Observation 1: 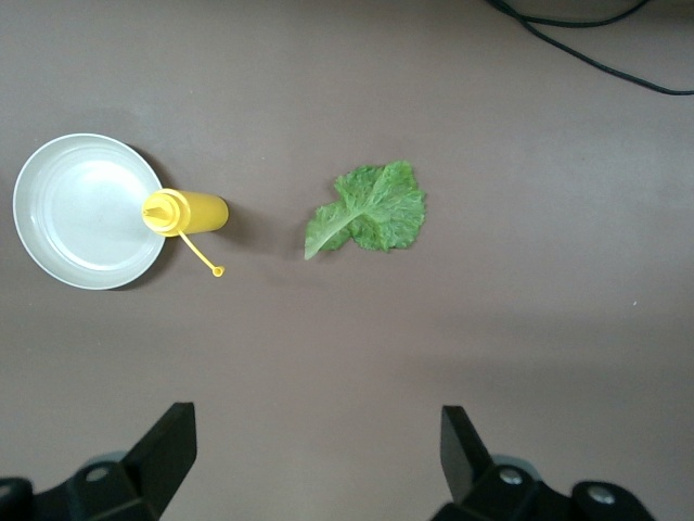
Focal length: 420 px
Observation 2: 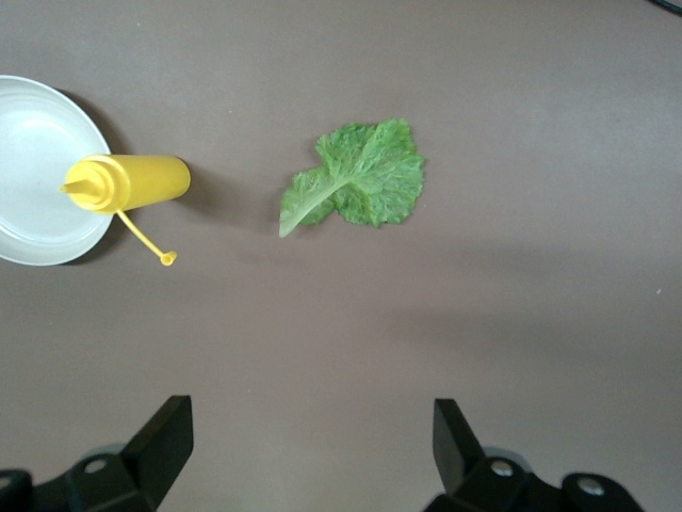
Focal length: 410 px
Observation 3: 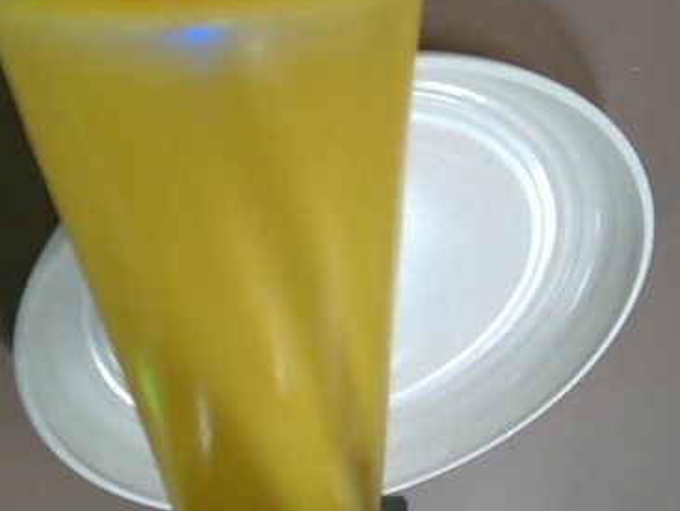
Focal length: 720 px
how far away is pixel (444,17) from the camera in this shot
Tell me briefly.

Maybe 18.8 cm.

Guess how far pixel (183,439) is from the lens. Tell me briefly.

About 11.0 cm from the camera.

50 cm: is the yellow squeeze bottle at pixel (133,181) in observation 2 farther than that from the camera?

no

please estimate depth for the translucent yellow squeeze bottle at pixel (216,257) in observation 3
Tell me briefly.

Estimated at 11.5 cm.

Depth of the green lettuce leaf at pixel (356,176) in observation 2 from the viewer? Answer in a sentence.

The green lettuce leaf at pixel (356,176) in observation 2 sits about 43.5 cm away.

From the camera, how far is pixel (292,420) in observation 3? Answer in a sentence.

Pixel (292,420) in observation 3 sits about 10.9 cm away.

